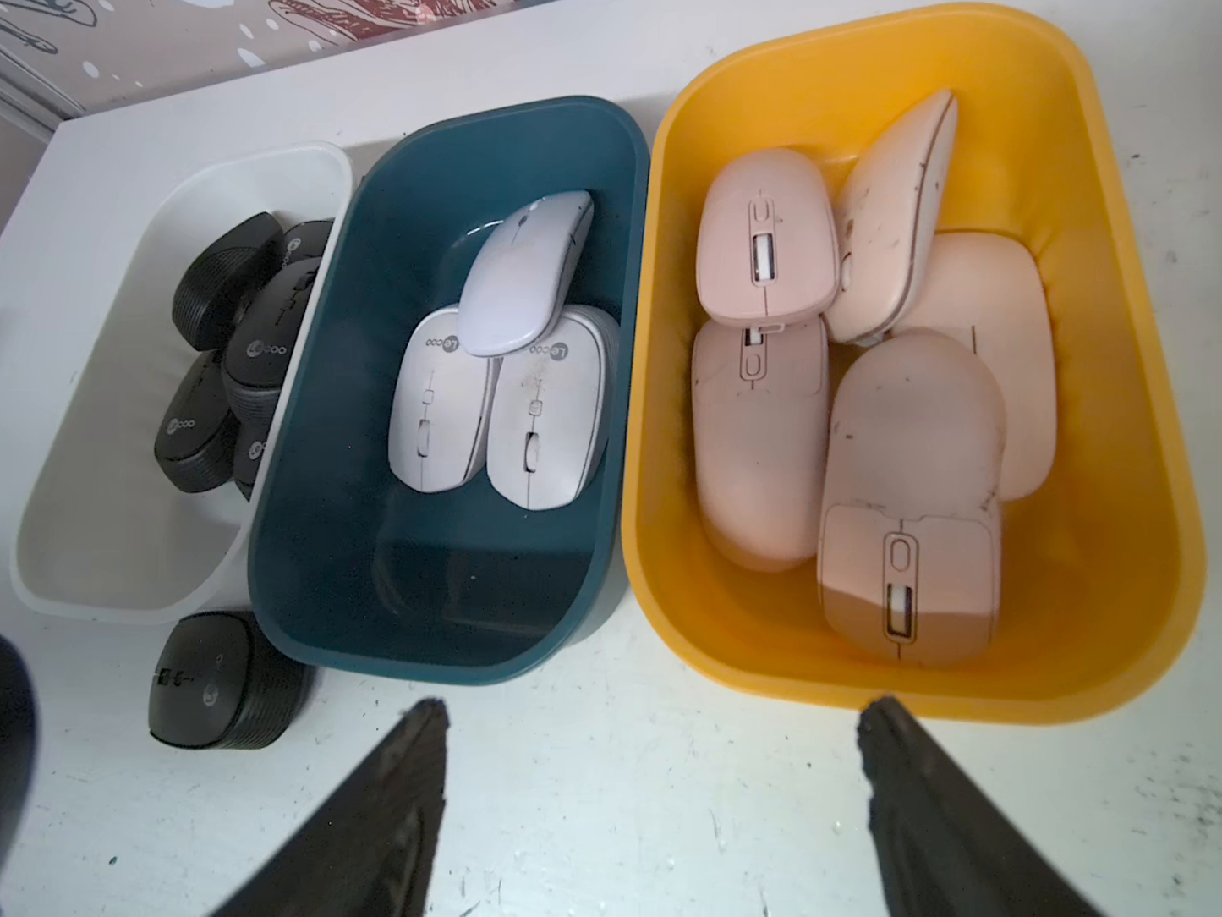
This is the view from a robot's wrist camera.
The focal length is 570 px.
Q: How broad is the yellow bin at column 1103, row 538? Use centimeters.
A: 16.7 centimeters.
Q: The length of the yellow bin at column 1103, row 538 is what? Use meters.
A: 0.248 meters.
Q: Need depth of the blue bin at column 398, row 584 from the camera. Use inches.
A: 11.3 inches.
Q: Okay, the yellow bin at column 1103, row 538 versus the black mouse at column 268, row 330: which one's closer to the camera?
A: The yellow bin.
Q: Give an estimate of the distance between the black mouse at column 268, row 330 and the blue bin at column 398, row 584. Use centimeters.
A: 13.9 centimeters.
